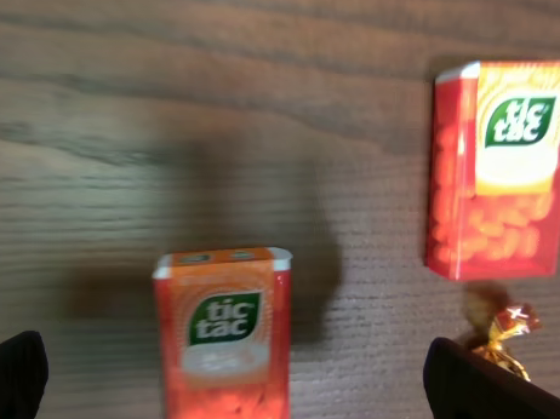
### Seen through the back of a slide of this image, which side holds the gold-wrapped candy at (516, 321), right or left? Format: JSON
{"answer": "left"}

### If this picture were projected onto a screen, which side would the gold-wrapped candy at (516, 321) be on for the audience in front: right or left? Format: JSON
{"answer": "right"}

